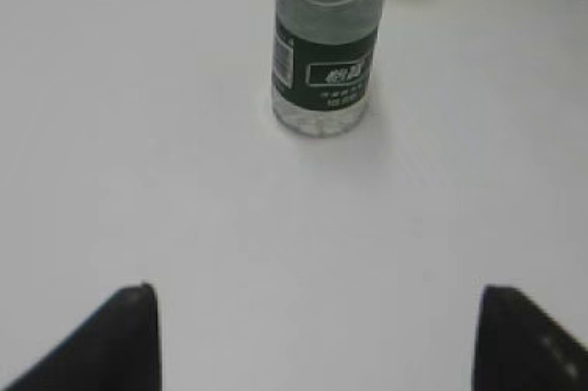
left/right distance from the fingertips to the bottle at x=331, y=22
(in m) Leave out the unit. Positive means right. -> +0.013
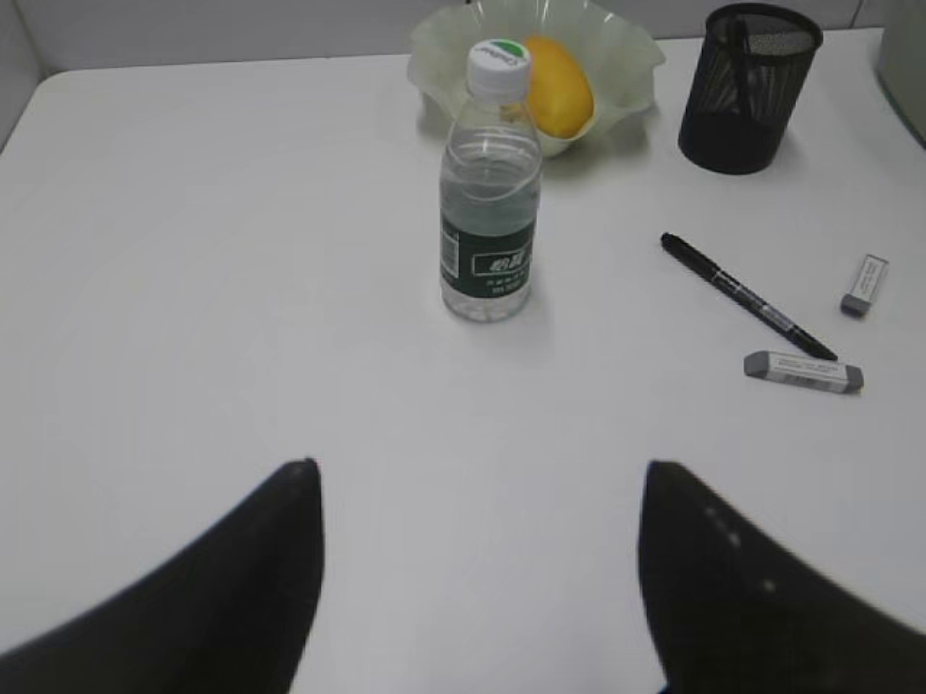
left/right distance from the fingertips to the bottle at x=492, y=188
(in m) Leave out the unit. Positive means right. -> +0.011
